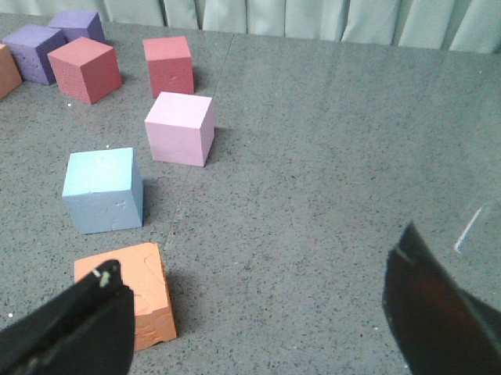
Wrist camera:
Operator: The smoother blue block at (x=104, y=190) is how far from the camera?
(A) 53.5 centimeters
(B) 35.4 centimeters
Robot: B
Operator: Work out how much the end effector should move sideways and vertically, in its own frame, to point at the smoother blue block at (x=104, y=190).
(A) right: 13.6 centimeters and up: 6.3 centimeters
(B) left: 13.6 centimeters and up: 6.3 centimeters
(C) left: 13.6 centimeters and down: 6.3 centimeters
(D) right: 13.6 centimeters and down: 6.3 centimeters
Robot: C
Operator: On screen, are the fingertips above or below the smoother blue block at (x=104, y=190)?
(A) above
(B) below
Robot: B
